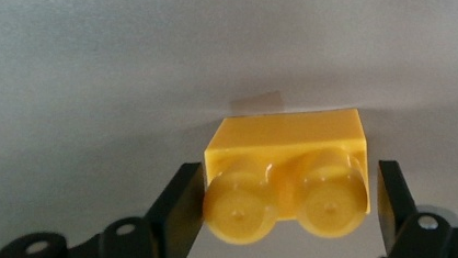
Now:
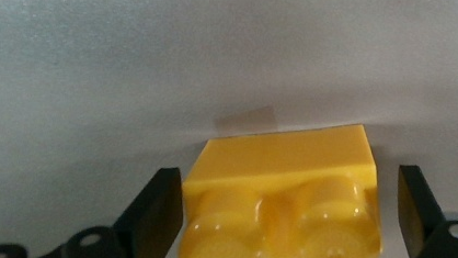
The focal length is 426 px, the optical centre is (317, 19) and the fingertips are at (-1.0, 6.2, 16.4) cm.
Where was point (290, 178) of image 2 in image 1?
[294, 149]
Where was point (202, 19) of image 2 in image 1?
[221, 14]
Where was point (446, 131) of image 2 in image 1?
[428, 115]
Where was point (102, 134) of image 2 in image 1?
[134, 111]
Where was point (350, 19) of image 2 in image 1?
[348, 17]
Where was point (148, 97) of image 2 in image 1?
[173, 80]
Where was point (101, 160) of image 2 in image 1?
[132, 134]
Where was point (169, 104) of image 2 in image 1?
[191, 87]
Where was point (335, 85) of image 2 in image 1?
[335, 73]
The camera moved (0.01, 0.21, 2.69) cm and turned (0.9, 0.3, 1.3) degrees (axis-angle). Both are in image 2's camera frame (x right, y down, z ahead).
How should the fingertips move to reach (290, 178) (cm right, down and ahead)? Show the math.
Same point in image 1: (294, 149)
Lens distortion: small
Without the rotation = (294, 149) rotated by (-0.9, -0.3, -1.3) degrees = (295, 157)
Shift in y = 157 - 178 = -21 px
Pixels from centre = 157 - 19 = 138 px
Depth = (focal length · move down - pixels from centre · move ahead) / shift = (426 · 0.21 - 138 · 2.69) / (-21) = (89.46 - 371.22) / (-21) = -281.76 / (-21) = 13.4 cm
Right of the camera = (x - centre x) · depth / focal length = (290 - 317) · 13.4 / 426 = -0.8 cm
Down from the camera = (y - centre y) · depth / focal length = (178 - 19) · 13.4 / 426 = 5.0 cm
Offset = (right, down, depth) - fingertips = (-0.8, 5.0, 13.4) - (-1.0, 6.2, 16.4) = (0.2, -1.2, -3.0) cm
Would the fingertips close on that exact spot? maybe
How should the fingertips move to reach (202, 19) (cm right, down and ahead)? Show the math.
Same point in image 1: (221, 14)
Lens distortion: small
Without the rotation = (221, 14) rotated by (-0.9, -0.3, -1.3) degrees = (219, 23)
Shift in x = 219 - 202 = 17 px
Pixels from centre = 219 - 317 = -98 px
Depth = (focal length · move right - pixels from centre · move ahead) / shift = (426 · 0.01 - (-98) · 2.69) / 17 = (4.26 - (-263.62)) / 17 = 267.88 / 17 = 15.8 cm
Right of the camera = (x - centre x) · depth / focal length = (202 - 317) · 15.8 / 426 = -4.3 cm
Down from the camera = (y - centre y) · depth / focal length = (19 - 19) · 15.8 / 426 = 0.0 cm
Offset = (right, down, depth) - fingertips = (-4.3, 0.0, 15.8) - (-1.0, 6.2, 16.4) = (-3.3, -6.2, -0.6) cm
Would the fingertips close on that exact spot? no
